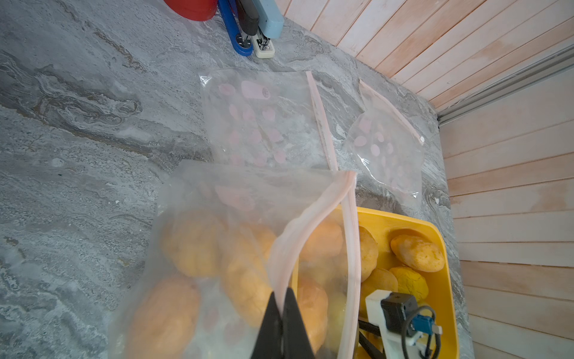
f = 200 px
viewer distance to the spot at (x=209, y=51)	13.1in
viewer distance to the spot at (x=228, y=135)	12.5in
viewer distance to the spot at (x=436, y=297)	14.9in
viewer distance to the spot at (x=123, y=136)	10.0in
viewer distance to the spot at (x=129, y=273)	9.1in
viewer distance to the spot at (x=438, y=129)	25.1in
